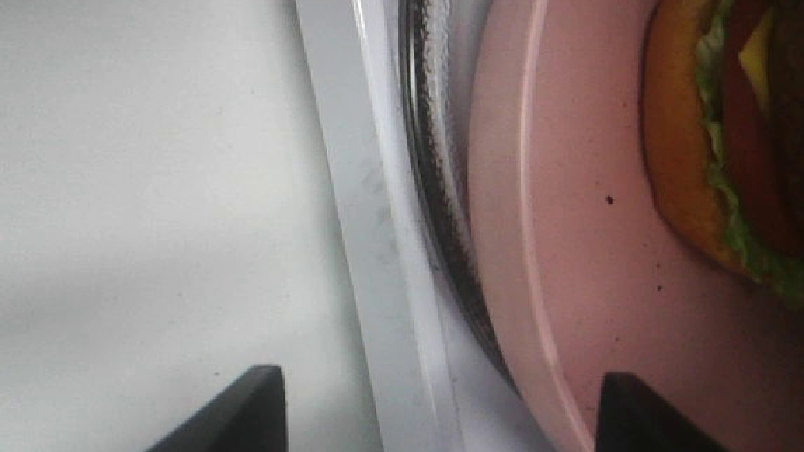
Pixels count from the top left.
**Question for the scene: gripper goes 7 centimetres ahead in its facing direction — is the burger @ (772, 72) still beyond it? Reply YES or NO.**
YES

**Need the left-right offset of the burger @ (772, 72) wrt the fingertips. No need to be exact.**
3 inches to the right

